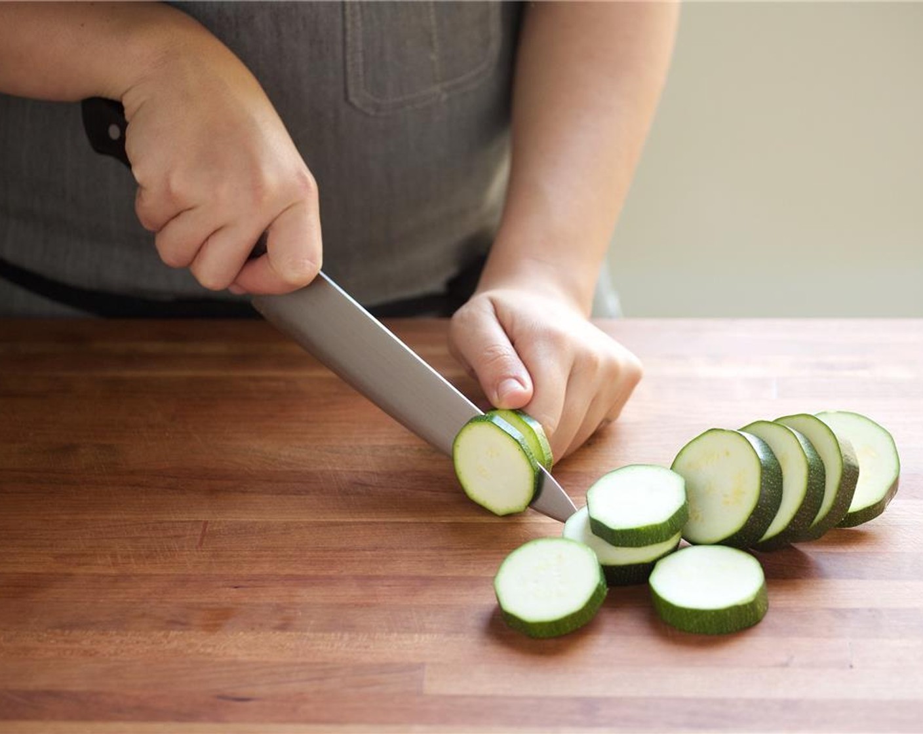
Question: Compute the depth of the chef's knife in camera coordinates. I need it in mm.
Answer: About 782mm from the camera.

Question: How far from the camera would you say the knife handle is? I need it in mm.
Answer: About 800mm from the camera.

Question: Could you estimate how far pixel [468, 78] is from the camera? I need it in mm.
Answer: It's roughly 926mm from the lens.

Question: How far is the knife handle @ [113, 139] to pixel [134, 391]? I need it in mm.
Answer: Best guess: 134mm.

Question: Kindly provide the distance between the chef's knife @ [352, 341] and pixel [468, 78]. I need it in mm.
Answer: About 211mm.

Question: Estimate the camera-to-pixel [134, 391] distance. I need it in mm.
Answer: It's 863mm away.

